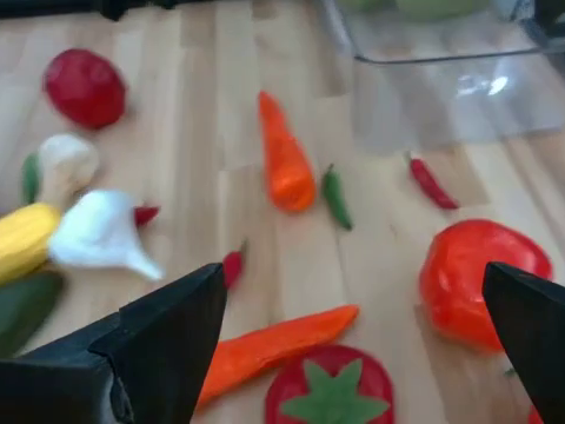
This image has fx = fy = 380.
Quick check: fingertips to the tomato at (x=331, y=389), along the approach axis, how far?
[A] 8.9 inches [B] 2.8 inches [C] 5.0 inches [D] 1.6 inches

[D]

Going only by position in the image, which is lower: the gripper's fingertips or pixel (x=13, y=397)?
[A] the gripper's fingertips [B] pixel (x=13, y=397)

[B]

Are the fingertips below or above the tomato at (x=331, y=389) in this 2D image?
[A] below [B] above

[B]

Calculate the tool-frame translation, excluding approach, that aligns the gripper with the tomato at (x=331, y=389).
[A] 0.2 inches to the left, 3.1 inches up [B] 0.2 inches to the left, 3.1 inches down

[B]

